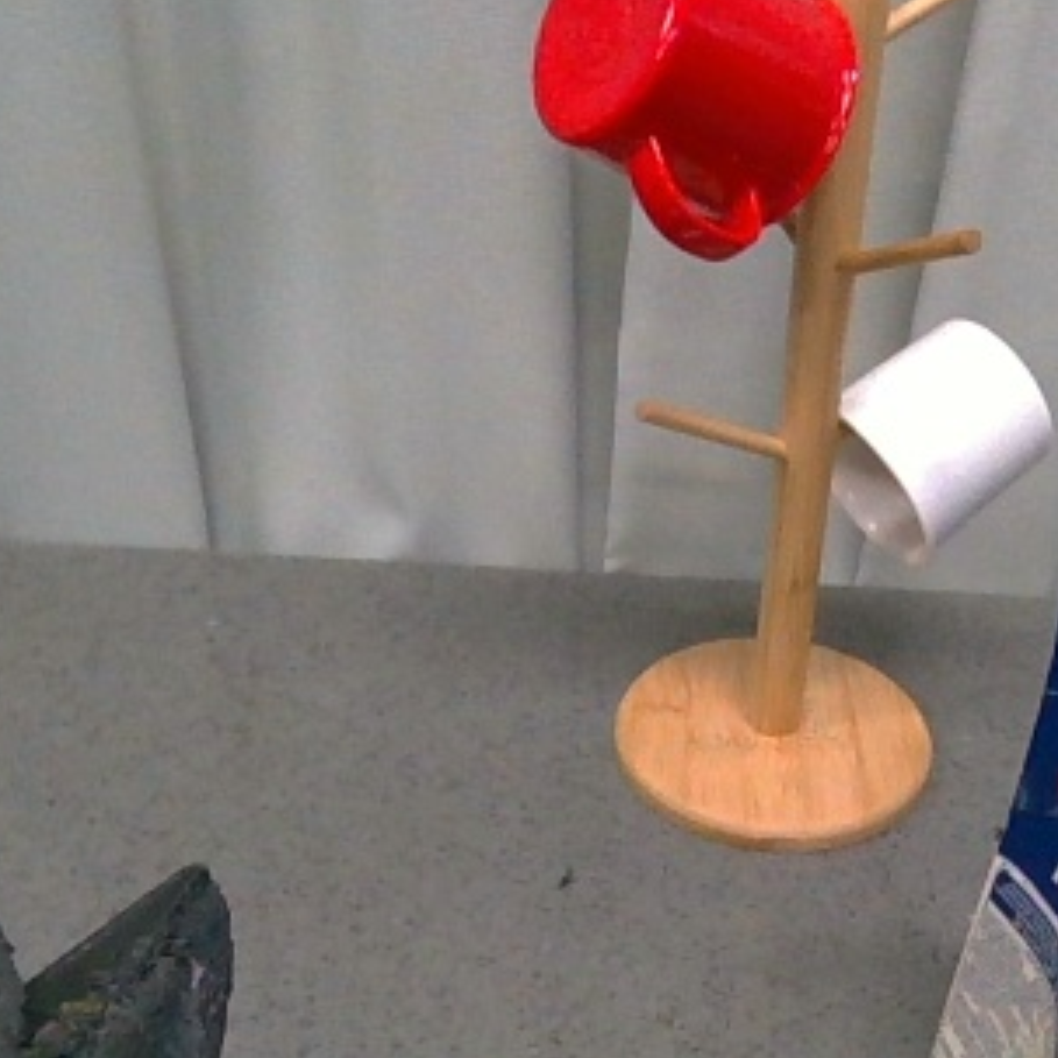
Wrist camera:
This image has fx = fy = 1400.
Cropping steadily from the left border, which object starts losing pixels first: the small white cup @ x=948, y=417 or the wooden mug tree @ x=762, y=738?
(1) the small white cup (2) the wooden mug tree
2
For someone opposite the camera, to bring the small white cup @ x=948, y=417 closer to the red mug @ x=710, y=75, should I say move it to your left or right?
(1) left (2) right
2
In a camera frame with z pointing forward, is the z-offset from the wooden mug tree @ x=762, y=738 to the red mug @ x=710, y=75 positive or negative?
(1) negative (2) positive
1
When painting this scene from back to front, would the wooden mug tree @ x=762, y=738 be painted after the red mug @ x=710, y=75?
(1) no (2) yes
1
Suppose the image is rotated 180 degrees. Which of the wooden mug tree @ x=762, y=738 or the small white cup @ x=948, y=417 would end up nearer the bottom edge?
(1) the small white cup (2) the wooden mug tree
1
